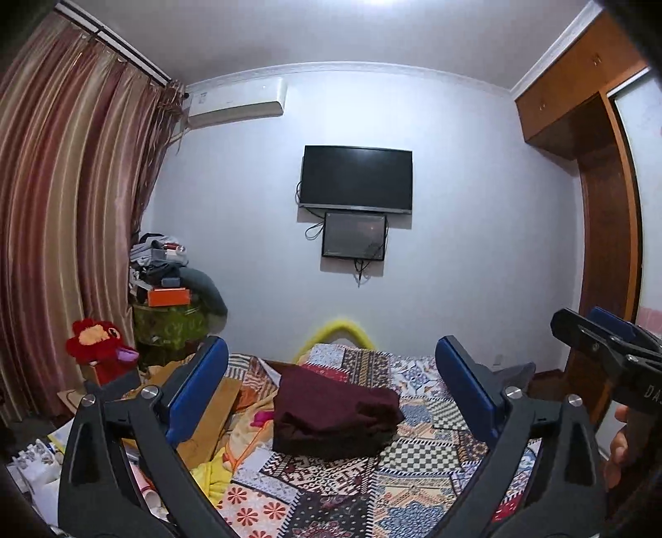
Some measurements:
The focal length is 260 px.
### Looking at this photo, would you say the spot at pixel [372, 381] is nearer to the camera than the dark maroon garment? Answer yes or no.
No.

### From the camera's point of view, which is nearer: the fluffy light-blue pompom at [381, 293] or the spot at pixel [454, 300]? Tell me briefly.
I can't spot any fluffy light-blue pompom.

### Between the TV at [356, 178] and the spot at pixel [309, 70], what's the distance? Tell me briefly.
That's roughly 1.08 meters.

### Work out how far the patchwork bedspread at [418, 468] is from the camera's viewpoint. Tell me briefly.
Estimated at 0.41 meters.

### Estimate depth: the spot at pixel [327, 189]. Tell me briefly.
It's roughly 1.59 meters from the lens.

